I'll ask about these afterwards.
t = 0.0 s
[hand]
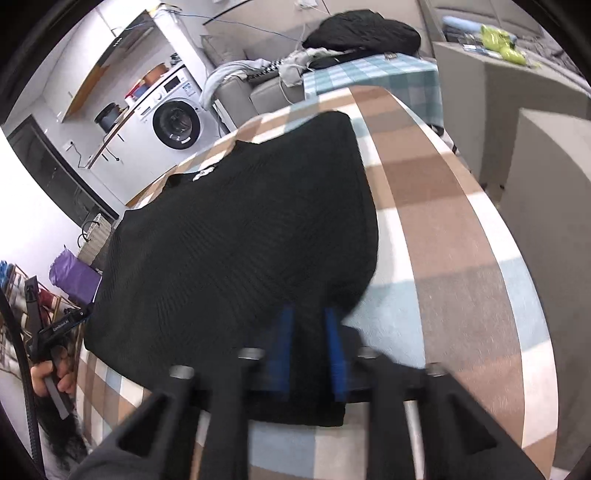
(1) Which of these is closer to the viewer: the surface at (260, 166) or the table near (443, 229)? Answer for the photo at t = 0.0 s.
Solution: I'd say the table near (443, 229).
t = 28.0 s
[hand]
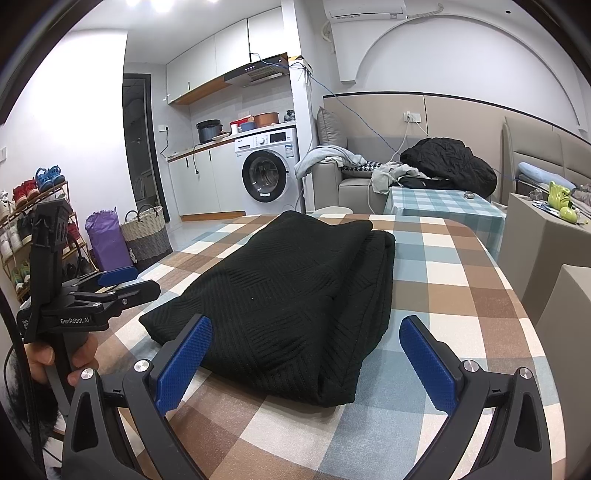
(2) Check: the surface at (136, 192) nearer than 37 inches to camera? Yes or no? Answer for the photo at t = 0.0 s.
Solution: no
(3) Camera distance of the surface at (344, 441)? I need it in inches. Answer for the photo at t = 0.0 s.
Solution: Looks like 3.8 inches.
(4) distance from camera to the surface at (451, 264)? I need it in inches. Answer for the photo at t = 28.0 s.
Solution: Around 12.6 inches.
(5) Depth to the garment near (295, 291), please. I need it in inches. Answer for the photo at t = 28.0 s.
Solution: Maybe 10.9 inches.
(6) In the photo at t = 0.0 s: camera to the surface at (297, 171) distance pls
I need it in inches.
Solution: Approximately 8.7 inches.
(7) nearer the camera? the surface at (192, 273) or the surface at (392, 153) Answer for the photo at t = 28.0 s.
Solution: It's the surface at (192, 273).
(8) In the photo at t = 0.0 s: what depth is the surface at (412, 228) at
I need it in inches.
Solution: Depth: 6.3 inches.
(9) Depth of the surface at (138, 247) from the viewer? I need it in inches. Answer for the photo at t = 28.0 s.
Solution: Depth: 52.0 inches.
